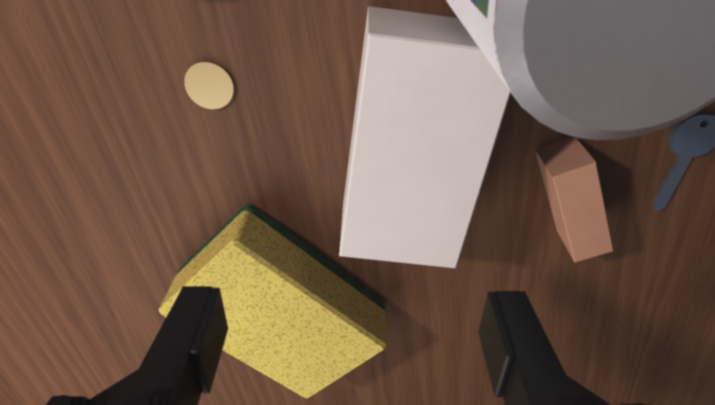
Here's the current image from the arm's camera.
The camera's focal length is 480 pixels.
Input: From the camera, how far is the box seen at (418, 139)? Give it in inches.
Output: 7.5 in.
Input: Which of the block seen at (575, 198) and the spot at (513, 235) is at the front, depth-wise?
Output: The block seen at (575, 198) is nearer.
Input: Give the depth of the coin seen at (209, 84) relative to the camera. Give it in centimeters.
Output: Its depth is about 22.8 cm.
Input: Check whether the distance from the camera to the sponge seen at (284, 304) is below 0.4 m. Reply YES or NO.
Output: YES.
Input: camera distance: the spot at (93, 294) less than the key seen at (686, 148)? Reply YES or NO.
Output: NO.
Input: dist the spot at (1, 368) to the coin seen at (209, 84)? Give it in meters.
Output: About 0.290 m apart.
